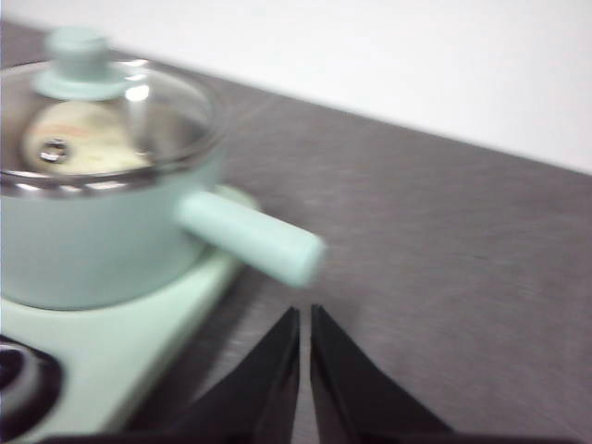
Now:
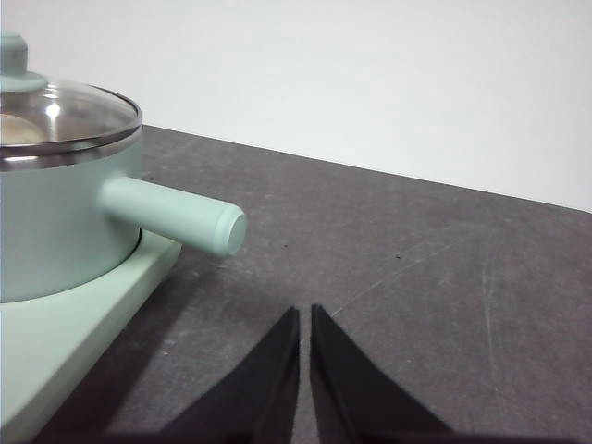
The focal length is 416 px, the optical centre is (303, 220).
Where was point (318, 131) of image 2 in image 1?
[405, 95]
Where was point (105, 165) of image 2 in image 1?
[183, 183]
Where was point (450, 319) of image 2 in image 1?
[527, 339]
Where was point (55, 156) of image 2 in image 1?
[137, 179]
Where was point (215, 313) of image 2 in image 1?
[282, 309]
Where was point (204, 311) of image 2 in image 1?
[272, 306]
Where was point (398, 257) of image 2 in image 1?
[478, 257]
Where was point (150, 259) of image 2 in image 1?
[222, 261]
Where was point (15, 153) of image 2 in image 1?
[100, 179]
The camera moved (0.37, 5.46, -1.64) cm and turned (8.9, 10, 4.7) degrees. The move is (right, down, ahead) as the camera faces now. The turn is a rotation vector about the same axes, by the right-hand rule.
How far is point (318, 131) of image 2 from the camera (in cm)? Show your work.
In image 1: (405, 95)
Lens distortion: small
With the camera's turn undone = (405, 95) rotated by (-8.9, -10, -4.7) degrees = (321, 161)
Disparity in y = 161 - 131 = 30 px
Pixels from centre = 161 - 220 = -59 px
Depth = (focal length * move down - pixels from centre * move ahead) / disparity = (416 * 5.46 - (-59) * (-1.64)) / 30 = (2271.36 - 96.76) / 30 = 2174.6 / 30 = 72.5 cm
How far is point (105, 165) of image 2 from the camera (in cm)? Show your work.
In image 1: (183, 183)
Lens distortion: small
With the camera's turn undone = (183, 183) rotated by (-8.9, -10, -4.7) degrees = (99, 261)
Disparity in y = 261 - 165 = 96 px
Pixels from centre = 261 - 220 = 41 px
Depth = (focal length * move down - pixels from centre * move ahead) / disparity = (416 * 5.46 - 41 * (-1.64)) / 96 = (2271.36 - (-67.24)) / 96 = 2338.6 / 96 = 24.4 cm
